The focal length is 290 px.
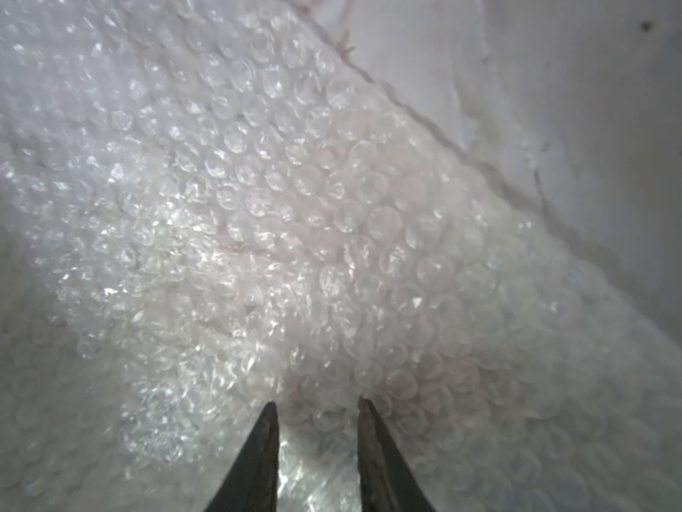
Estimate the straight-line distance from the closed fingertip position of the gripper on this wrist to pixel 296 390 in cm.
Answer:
1.2

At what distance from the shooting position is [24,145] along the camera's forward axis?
0.104 m

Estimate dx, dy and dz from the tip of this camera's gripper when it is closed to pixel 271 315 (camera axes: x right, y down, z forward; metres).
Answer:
(-0.018, -0.030, 0.004)

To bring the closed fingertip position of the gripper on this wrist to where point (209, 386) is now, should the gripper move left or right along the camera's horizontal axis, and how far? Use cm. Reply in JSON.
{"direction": "left", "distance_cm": 4.2}

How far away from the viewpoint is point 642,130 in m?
0.088

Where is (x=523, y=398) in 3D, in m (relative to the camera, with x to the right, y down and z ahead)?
(0.056, 0.041, 0.094)

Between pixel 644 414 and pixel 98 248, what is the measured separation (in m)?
0.188

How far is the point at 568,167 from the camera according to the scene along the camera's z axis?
0.296 ft

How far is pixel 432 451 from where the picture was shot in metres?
0.097

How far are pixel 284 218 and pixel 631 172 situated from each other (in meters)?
0.103

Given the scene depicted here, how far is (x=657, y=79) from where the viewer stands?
0.088 metres

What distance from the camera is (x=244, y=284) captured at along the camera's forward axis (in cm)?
10.0

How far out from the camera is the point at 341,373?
98mm

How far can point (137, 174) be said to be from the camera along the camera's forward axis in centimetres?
10.1

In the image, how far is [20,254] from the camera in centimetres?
10.6

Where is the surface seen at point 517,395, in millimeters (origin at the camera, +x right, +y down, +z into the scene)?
(54, 40, 94)

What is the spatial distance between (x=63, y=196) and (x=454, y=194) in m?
0.145

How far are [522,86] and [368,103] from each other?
0.046m

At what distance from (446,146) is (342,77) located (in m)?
0.040

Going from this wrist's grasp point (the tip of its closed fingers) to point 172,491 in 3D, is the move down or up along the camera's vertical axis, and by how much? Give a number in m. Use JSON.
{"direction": "down", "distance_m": 0.035}

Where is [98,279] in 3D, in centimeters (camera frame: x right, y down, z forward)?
(-9.5, 0.9, 10.4)

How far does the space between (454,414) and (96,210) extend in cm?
14.5
